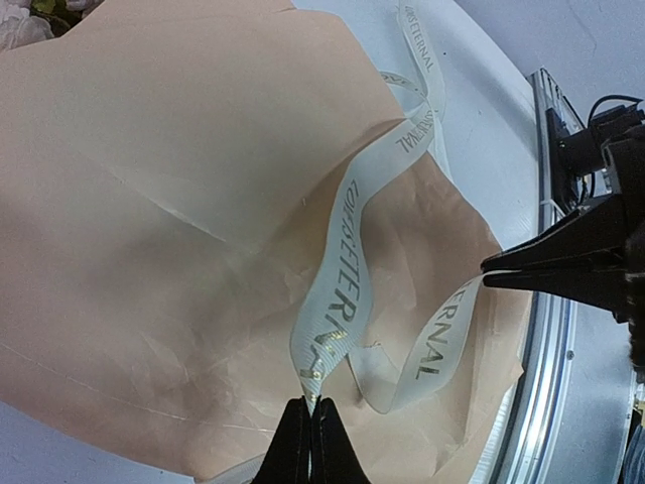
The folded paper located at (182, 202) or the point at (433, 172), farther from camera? The point at (433, 172), I'd say.
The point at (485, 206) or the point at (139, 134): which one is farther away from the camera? The more distant is the point at (485, 206).
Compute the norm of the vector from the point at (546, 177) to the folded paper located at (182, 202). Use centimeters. Around 43.5 centimeters, point to point.
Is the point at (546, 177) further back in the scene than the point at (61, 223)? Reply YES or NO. YES.
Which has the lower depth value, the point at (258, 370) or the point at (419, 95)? Closer: the point at (258, 370)
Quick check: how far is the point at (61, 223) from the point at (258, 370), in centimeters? Close to 9.0 centimeters.
